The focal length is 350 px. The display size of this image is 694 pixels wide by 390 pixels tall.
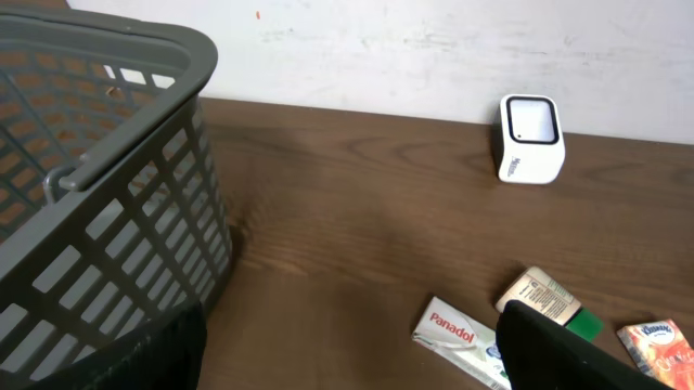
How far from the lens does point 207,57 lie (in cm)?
25.3

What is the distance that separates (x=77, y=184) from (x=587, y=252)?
1.771 feet

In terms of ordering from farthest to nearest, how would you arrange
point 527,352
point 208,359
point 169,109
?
point 208,359 → point 169,109 → point 527,352

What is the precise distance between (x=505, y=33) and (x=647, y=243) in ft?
1.154

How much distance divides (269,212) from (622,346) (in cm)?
45.7

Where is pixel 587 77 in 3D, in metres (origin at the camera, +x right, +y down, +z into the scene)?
(0.368, -0.182, 0.540)

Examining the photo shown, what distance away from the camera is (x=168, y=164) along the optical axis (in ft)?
0.842

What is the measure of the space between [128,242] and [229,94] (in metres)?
0.520

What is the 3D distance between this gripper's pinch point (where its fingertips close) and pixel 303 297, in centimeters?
34.5

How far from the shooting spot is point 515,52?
532mm

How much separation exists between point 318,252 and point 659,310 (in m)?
0.414

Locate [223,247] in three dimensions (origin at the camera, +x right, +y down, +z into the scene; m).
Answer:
(-0.138, 0.058, 0.386)

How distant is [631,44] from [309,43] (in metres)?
0.476

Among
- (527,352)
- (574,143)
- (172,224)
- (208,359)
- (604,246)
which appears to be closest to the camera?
(527,352)

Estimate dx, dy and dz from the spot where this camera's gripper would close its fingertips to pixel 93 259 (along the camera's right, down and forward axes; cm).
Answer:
(-15.4, 0.5, 11.6)

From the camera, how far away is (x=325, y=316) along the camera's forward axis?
408mm

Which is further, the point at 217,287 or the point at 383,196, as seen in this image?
the point at 383,196

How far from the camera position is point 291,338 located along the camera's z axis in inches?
15.45

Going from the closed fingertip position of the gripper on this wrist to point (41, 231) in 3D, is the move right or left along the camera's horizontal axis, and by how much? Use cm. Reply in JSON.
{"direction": "left", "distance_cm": 14.4}

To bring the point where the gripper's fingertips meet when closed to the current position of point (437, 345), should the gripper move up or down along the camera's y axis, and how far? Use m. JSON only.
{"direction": "down", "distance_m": 0.125}

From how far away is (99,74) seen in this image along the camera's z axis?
1.098 feet

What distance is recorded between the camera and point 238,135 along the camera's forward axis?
0.617m

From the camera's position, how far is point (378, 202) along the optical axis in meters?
0.519

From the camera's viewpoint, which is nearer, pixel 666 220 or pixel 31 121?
pixel 31 121

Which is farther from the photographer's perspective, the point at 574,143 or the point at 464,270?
the point at 574,143

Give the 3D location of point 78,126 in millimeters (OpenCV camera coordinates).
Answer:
(-297, -76, 383)

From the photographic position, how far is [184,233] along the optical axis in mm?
299
